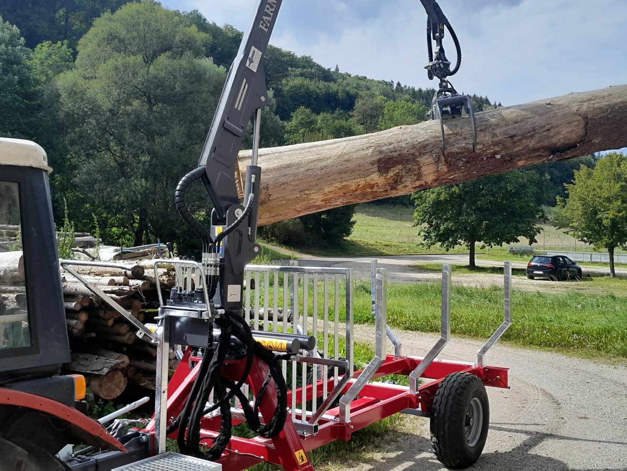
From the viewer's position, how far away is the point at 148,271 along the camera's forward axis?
23.3 ft

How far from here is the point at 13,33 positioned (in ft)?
119

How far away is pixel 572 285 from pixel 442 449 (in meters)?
30.3

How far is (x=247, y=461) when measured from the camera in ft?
13.4

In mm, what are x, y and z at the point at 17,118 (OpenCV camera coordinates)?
(-16040, -6322, 35235)

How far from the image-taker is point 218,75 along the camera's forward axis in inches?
1422

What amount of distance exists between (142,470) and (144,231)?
112 ft

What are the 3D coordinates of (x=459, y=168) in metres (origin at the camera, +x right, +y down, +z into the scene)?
(1.41, -0.65, 5.99)

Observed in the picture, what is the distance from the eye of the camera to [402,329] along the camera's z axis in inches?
552

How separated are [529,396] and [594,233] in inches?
1302

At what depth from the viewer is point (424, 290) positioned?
69.5ft

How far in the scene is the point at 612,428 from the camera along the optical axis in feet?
22.7

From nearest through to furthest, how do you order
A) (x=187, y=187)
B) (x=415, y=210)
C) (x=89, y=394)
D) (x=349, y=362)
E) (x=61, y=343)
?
(x=61, y=343) < (x=187, y=187) < (x=349, y=362) < (x=89, y=394) < (x=415, y=210)

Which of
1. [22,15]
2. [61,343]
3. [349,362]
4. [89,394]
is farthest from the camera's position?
[22,15]

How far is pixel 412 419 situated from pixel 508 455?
1491 mm

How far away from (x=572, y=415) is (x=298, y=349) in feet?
16.5

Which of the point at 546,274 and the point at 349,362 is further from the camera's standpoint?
the point at 546,274

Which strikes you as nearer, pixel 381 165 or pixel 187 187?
pixel 187 187

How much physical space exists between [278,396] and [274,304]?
0.93m

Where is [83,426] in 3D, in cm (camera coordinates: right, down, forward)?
(-96, 80, 265)

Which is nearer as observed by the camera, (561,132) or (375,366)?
(375,366)

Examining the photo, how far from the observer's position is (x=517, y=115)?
19.2 feet

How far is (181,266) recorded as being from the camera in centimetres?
527
